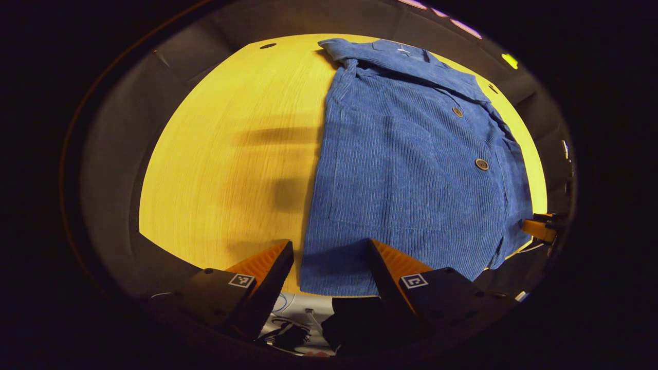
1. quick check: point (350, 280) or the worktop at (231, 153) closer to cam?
point (350, 280)
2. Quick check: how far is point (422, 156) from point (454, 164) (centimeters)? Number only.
5
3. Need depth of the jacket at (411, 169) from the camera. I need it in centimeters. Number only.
15
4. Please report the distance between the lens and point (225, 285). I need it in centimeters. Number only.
6
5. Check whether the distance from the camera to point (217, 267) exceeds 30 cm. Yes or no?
No
